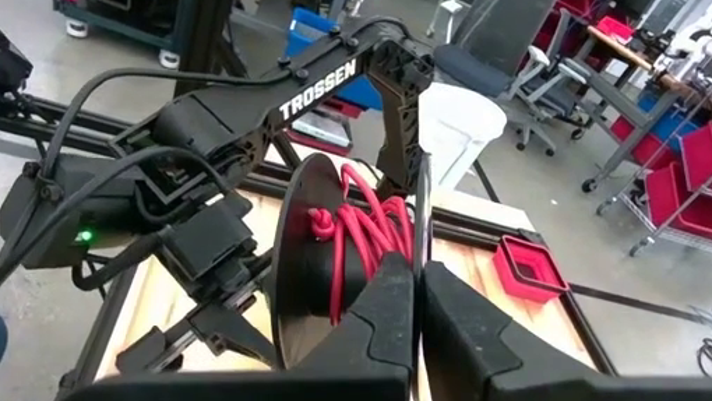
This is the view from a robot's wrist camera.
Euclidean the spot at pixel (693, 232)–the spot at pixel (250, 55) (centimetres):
315.1
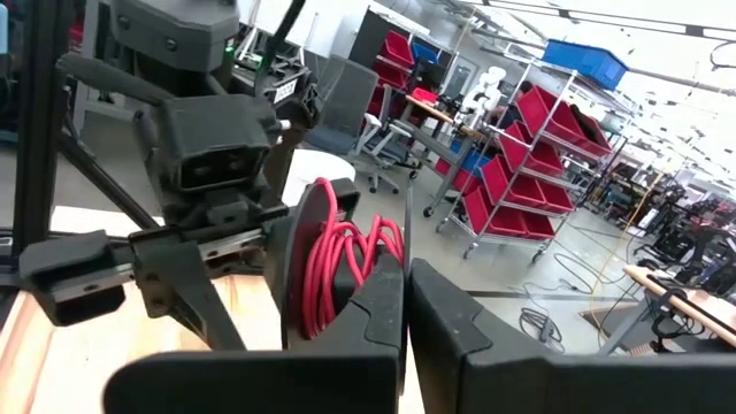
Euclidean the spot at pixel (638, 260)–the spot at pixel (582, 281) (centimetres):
176.0
